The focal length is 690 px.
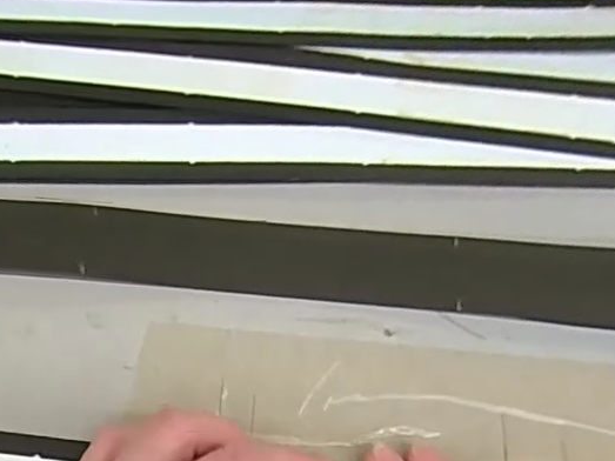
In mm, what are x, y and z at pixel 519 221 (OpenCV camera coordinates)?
(93, -3, 336)

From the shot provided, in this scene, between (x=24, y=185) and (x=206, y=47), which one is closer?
(x=24, y=185)

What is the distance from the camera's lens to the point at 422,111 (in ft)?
1.117

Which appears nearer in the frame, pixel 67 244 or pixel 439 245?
pixel 67 244

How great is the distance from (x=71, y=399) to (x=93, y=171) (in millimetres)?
104

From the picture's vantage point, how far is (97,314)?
26.9 cm

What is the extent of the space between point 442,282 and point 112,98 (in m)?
0.171

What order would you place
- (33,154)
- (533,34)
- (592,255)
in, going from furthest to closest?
1. (533,34)
2. (592,255)
3. (33,154)

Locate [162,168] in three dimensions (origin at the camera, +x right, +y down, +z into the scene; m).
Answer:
(-0.066, -0.028, 0.309)

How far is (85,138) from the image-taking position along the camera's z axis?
0.305 m

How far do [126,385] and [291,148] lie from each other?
13.3 centimetres

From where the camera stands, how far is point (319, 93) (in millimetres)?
337

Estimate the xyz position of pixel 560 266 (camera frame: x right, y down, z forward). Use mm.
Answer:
(109, 17, 327)

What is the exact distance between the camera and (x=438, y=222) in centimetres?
32.5

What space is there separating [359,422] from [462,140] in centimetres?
14.3

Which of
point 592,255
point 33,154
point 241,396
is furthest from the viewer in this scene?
point 592,255

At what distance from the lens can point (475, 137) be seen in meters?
0.342

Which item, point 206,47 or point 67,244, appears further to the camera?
point 206,47

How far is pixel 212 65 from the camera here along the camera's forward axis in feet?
1.090

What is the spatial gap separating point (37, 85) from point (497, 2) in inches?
9.18

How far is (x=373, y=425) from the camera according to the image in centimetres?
27.4

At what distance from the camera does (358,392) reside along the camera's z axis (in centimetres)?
27.7

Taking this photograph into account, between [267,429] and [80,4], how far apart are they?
228 millimetres
